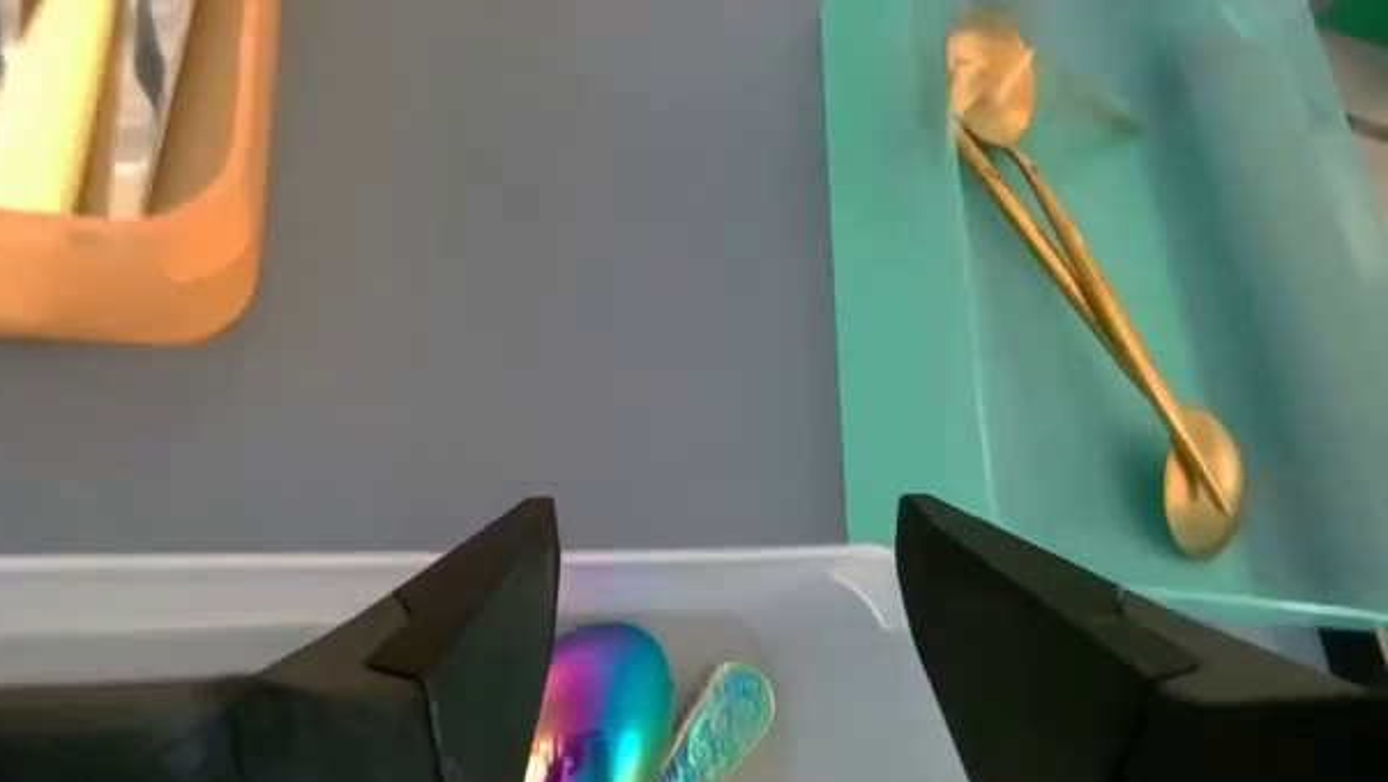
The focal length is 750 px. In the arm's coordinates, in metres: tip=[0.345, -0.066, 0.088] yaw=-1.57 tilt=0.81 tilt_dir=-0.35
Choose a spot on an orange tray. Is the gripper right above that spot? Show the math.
Orange tray: at (21, 275)
Where the gripper would land: (572, 619)
Offset right in the picture: about -0.116 m
Offset up in the picture: about 0.052 m
Picture right, in the arm's axes = (cos(yaw), sin(yaw)) = (cos(-1.57), sin(-1.57)) = (0.001, -1.000)
Picture up, in the arm's axes = (-sin(yaw), cos(yaw)) = (1.000, 0.001)
Move = offset right * picture right + offset up * picture up = -0.116 * (0.001, -1.000) + 0.052 * (1.000, 0.001) = (0.052, 0.116) m
Goal = tip + move = (0.345, -0.066) + (0.052, 0.116) = (0.397, 0.050) m
Length of the move = sqrt(0.052^2 + 0.116^2) = 0.127 m
Lined up (within 0.02 m)? 0.127 >= 0.02, so no
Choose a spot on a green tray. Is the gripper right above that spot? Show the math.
Green tray: at (1190, 146)
Where the gripper would land: (572, 619)
Offset right in the picture: about 0.264 m
Offset up in the picture: about 0.210 m
Picture right, in the arm's axes = (cos(yaw), sin(yaw)) = (cos(-1.57), sin(-1.57)) = (0.001, -1.000)
Picture up, in the arm's axes = (-sin(yaw), cos(yaw)) = (1.000, 0.001)
Move = offset right * picture right + offset up * picture up = 0.264 * (0.001, -1.000) + 0.210 * (1.000, 0.001) = (0.210, -0.264) m
Goal = tip + move = (0.345, -0.066) + (0.210, -0.264) = (0.555, -0.330) m
Length of the move = sqrt(0.210^2 + (-0.264)^2) = 0.337 m
Lined up (within 0.02 m)? 0.337 >= 0.02, so no
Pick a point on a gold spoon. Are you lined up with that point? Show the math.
Gold spoon: at (990, 56)
Where the gripper would land: (572, 619)
Offset right in the picture: about 0.153 m
Offset up in the picture: about 0.219 m
Picture right, in the arm's axes = (cos(yaw), sin(yaw)) = (cos(-1.57), sin(-1.57)) = (0.001, -1.000)
Picture up, in the arm's axes = (-sin(yaw), cos(yaw)) = (1.000, 0.001)
Move = offset right * picture right + offset up * picture up = 0.153 * (0.001, -1.000) + 0.219 * (1.000, 0.001) = (0.219, -0.153) m
Goal = tip + move = (0.345, -0.066) + (0.219, -0.153) = (0.564, -0.219) m
Length of the move = sqrt(0.219^2 + (-0.153)^2) = 0.267 m
Lined up (within 0.02 m)? 0.267 >= 0.02, so no
